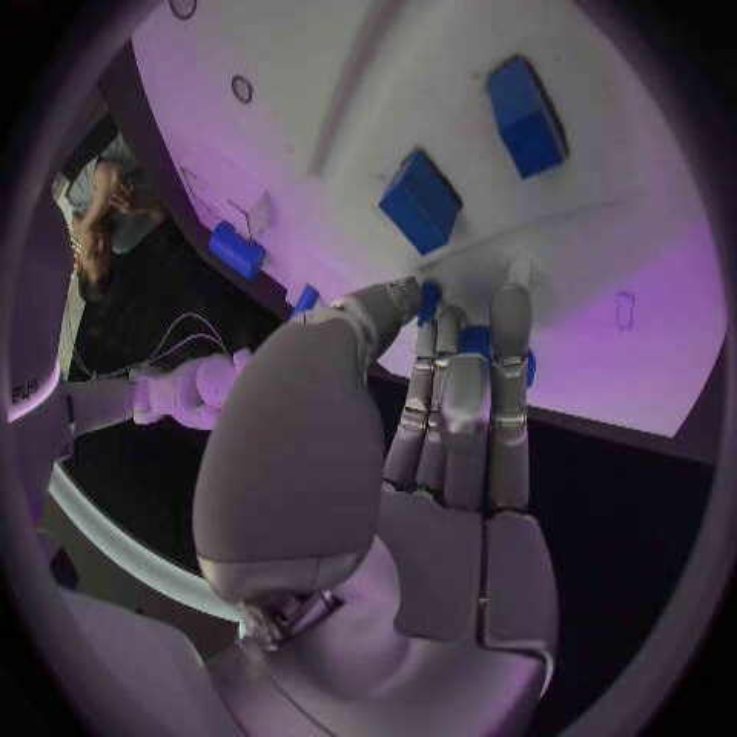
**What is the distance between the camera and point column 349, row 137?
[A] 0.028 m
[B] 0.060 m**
B

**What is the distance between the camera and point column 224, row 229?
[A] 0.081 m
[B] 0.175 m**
B

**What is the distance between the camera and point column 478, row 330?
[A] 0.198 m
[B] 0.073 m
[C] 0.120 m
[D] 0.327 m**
C

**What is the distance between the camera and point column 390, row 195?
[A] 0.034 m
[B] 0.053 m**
B

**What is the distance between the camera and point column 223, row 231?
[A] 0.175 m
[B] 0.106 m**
A

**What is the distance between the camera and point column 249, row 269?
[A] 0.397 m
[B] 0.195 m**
B

